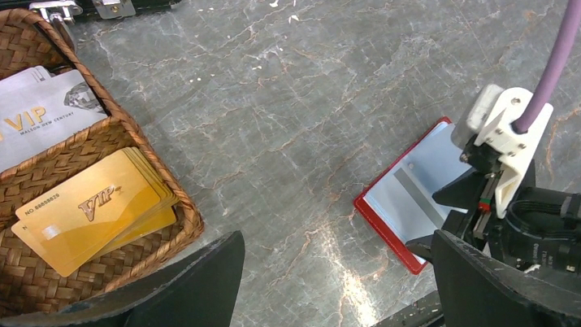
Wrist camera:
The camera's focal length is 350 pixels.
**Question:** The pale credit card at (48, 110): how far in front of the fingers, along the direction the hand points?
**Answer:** 5.8 inches

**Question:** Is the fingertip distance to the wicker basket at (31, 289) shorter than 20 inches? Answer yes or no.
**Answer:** Yes

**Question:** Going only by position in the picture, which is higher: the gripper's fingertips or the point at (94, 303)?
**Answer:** The gripper's fingertips

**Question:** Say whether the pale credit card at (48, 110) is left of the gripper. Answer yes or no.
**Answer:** Yes

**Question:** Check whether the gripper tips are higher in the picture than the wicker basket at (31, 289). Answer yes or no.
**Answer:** Yes

